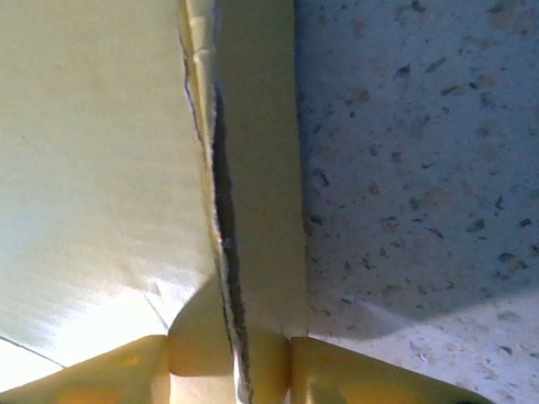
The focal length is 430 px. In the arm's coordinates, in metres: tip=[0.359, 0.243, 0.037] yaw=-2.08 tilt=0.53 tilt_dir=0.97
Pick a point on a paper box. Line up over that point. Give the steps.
Paper box: pixel (35, 129)
Spot straight below the gripper: (229, 359)
Offset right in the picture ≈ -0.050 m
Offset up in the picture ≈ 0.046 m
Picture right, in the arm's axes = (cos(yaw), sin(yaw)) = (cos(-2.08), sin(-2.08)) = (-0.487, -0.873)
Picture up, in the arm's axes = (-sin(yaw), cos(yaw)) = (0.873, -0.487)
Move = offset right × picture right + offset up × picture up = -0.050 × (-0.487, -0.873) + 0.046 × (0.873, -0.487) = (0.065, 0.021) m
Target = tip + move = (0.359, 0.243) + (0.065, 0.021) = (0.424, 0.264) m
Length of the move = √(0.065² + 0.021²) = 0.068 m
Lined up before the move (within 0.02 m)? 0.068 ≥ 0.02, so no
